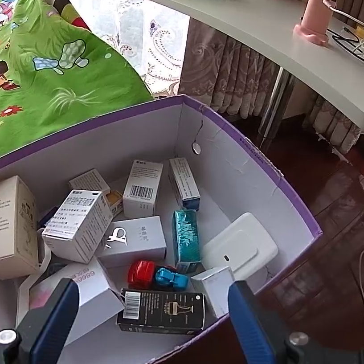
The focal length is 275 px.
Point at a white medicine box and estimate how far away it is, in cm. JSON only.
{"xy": [78, 227], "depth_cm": 24.7}
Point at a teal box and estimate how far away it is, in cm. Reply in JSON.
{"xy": [186, 234], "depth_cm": 31.0}
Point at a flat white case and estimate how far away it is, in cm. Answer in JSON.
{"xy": [239, 245], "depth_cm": 29.7}
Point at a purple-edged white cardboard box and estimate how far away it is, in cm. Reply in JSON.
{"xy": [280, 183], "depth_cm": 25.8}
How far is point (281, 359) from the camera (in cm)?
6.5
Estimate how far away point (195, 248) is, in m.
0.301
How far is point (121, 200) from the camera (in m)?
0.336
